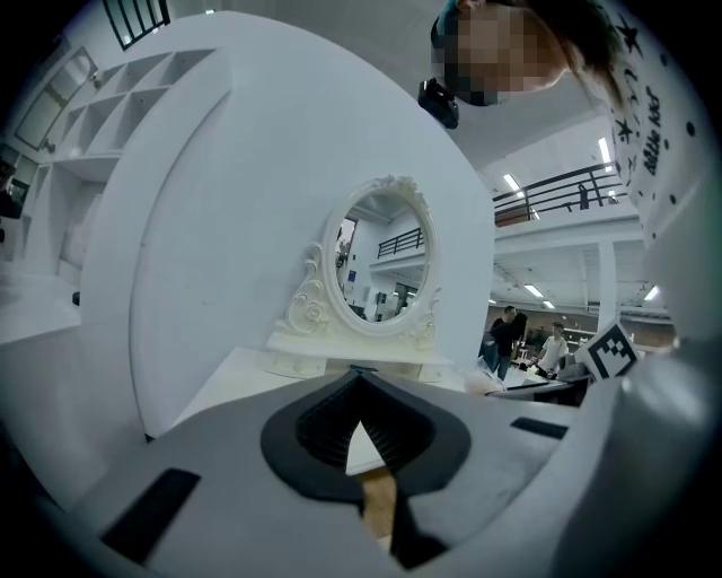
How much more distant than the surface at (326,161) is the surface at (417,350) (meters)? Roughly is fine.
0.14 meters

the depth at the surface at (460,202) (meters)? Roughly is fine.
0.89 meters

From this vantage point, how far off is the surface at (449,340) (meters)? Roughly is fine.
0.86 meters

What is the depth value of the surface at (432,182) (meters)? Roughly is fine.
0.80 meters

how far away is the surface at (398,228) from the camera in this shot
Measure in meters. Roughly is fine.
0.73 meters

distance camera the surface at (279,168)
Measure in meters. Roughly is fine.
0.53 meters

